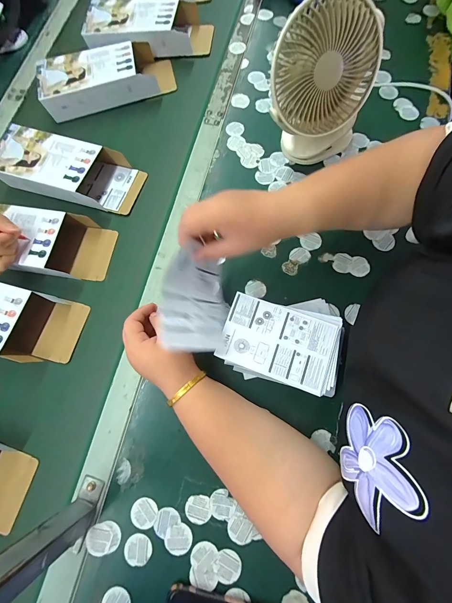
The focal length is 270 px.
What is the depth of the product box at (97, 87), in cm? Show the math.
Edges: (37, 96), (170, 61)
Real span ≈ 26.8 cm
Span in pixels = √((170 - 37)² + (96 - 61)²) = 138 px
Depth = focal length · real span / span in pixels = 270 · 26.8 / 138 = 52.4 cm
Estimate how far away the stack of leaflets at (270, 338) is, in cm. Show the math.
Edges: (224, 325), (337, 360)
Real span ≈ 16.5 cm
Span in pixels = √((337 - 224)² + (360 - 325)²) = 118 px
Depth = focal length · real span / span in pixels = 270 · 16.5 / 118 = 37.8 cm
